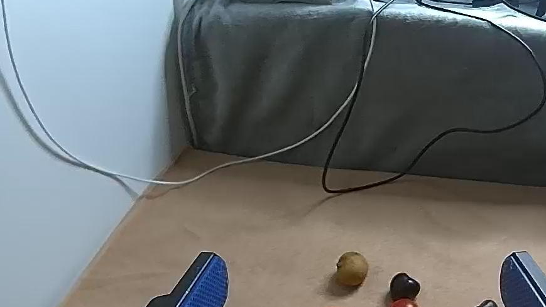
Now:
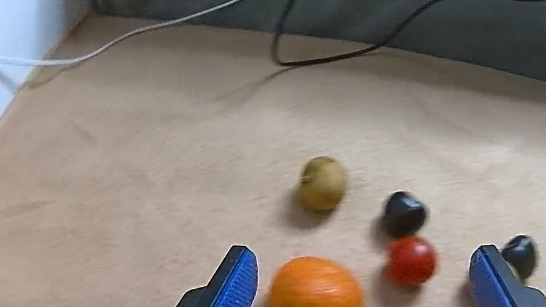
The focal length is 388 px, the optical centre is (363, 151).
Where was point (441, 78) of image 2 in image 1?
[449, 195]
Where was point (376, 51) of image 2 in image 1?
[400, 178]
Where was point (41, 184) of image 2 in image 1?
[161, 262]
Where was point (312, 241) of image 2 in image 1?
[341, 303]
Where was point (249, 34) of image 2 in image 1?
[307, 169]
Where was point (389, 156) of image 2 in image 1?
[400, 252]
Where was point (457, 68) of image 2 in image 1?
[463, 186]
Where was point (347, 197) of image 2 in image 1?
[367, 278]
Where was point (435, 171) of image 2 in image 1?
[432, 262]
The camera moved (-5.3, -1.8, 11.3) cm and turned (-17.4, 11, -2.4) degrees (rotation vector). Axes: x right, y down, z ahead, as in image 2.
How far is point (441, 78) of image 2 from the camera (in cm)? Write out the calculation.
Match in image 1: (449, 195)
Lens distortion: small
Without the rotation = (449, 195) rotated by (17.4, -11, 2.4) degrees = (374, 78)
Shift in x = 374 - 441 = -67 px
Pixels from centre = 374 - 363 = 11 px
Depth = (focal length × move right - pixels from centre × move ahead) / shift = (388 × (-5.3) - 11 × 11.3) / (-67) = (-2056.4 - 124.3) / (-67) = -2180.7 / (-67) = 32.5 cm
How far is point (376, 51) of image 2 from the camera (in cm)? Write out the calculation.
Match in image 1: (400, 178)
Lens distortion: small
Without the rotation = (400, 178) rotated by (17.4, -11, 2.4) degrees = (326, 58)
Shift in x = 326 - 376 = -50 px
Pixels from centre = 326 - 363 = -37 px
Depth = (focal length × move right - pixels from centre × move ahead) / shift = (388 × (-5.3) - (-37) × 11.3) / (-50) = (-2056.4 - (-418.1)) / (-50) = -1638.3 / (-50) = 32.8 cm
